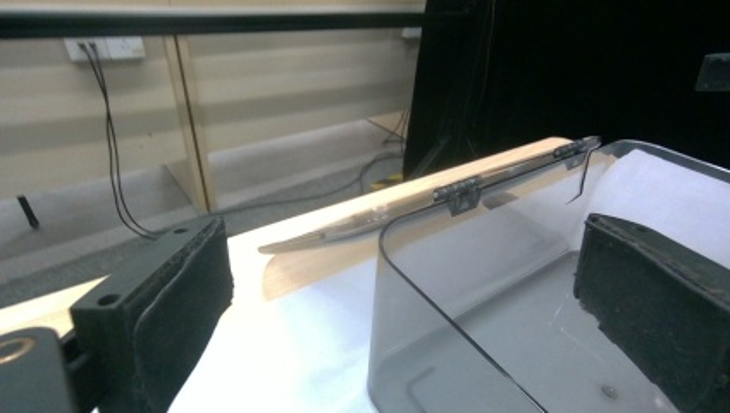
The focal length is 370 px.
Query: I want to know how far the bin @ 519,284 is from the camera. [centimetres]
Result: approximately 26.5 cm
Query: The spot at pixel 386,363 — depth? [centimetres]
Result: approximately 19.9 cm
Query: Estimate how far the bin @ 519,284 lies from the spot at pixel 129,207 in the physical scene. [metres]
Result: approximately 1.515 m
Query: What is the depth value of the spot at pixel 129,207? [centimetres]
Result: approximately 140.5 cm
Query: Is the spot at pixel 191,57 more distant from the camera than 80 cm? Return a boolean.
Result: true
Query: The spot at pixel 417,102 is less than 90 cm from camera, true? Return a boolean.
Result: false
